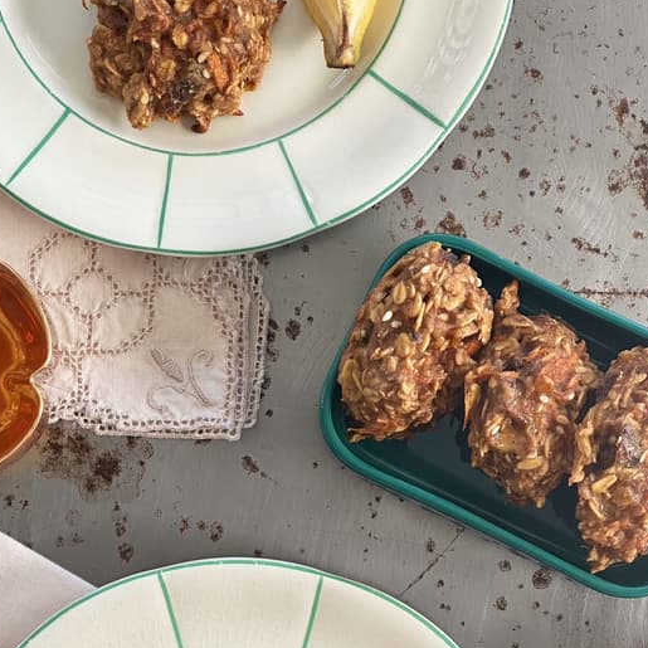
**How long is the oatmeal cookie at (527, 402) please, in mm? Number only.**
70

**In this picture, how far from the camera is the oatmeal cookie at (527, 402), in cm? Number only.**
49.8

